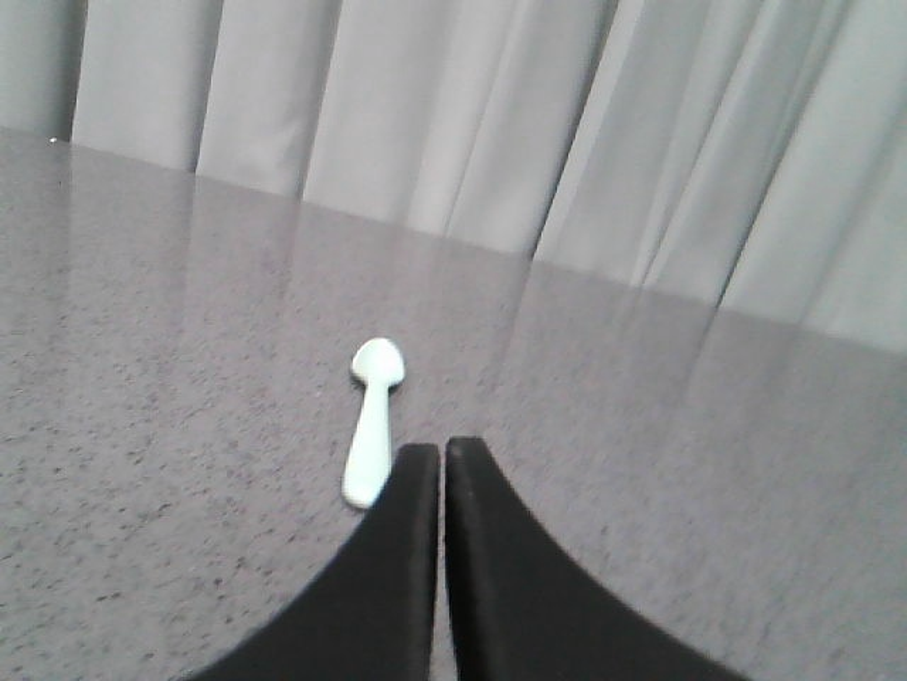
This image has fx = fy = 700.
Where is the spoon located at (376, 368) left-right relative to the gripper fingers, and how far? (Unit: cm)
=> 3.1 centimeters to the left.
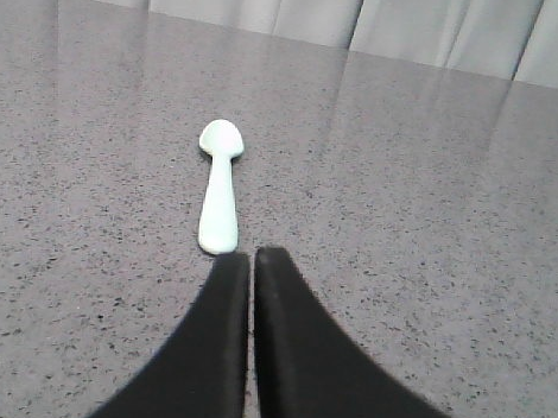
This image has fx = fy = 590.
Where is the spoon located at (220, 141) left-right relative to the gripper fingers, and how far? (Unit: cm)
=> 1.4 centimeters to the left.
